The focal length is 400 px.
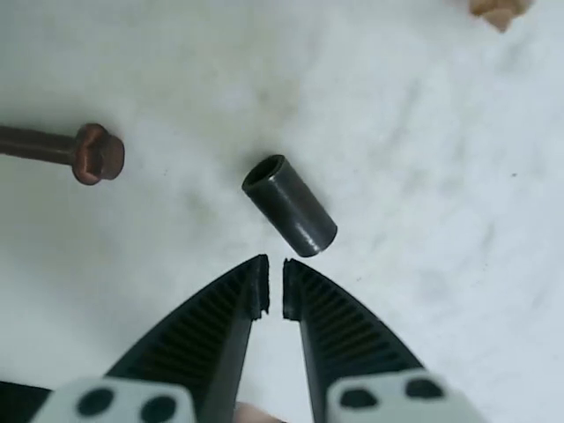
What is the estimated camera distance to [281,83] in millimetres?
125

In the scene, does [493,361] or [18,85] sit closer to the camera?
[18,85]

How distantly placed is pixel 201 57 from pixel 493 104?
92 millimetres

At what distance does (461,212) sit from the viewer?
0.147 m

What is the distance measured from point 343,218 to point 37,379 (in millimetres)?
189

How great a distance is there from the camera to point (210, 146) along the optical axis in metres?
0.137

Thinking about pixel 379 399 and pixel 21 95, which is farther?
pixel 21 95

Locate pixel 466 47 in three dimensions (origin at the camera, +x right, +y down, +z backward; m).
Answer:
(0.052, -0.048, -0.117)

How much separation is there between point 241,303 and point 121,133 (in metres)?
0.073

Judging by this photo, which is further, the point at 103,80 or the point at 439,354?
the point at 439,354

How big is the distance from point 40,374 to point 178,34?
0.637 ft

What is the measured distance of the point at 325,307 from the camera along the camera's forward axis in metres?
0.108

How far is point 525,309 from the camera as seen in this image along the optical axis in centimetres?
17.1

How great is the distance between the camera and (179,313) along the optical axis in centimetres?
10.4

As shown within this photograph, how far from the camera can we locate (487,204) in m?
0.145

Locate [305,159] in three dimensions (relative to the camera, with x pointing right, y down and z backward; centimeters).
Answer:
(0.5, -1.9, -13.9)

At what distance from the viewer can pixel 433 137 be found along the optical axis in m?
0.132
